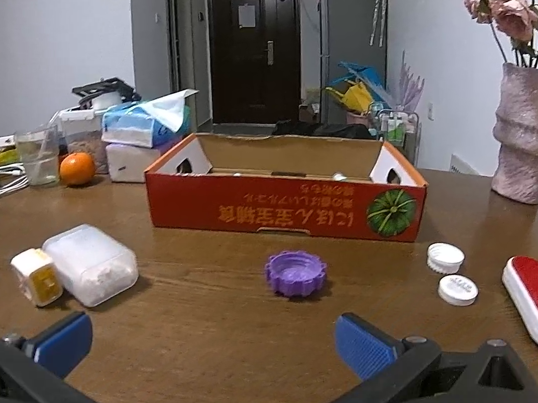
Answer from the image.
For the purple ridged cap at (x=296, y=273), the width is 53 mm.
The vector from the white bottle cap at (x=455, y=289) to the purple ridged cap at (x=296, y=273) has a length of 158 mm.
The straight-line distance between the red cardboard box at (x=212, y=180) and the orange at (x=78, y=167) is 304 mm.
